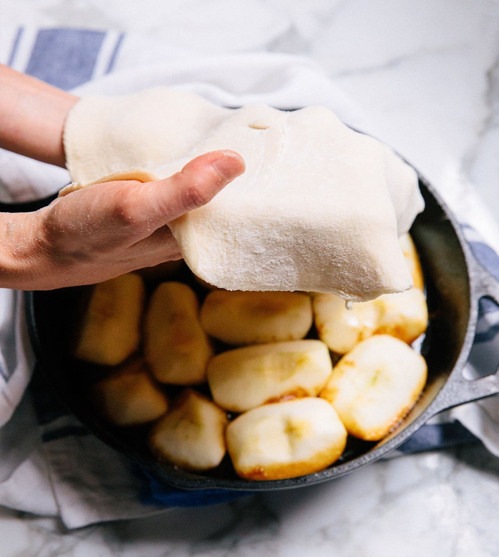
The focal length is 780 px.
### is the raw pie dough closer than 30 in to the camera
Answer yes or no.
yes

### Seen from the camera, which is farther off, the peeled apple half located at (268, 373) or pixel (260, 75)?
pixel (260, 75)

### What distance is there between the peeled apple half located at (268, 373) and the raw pie dough located at (278, 199) in inches?
5.6

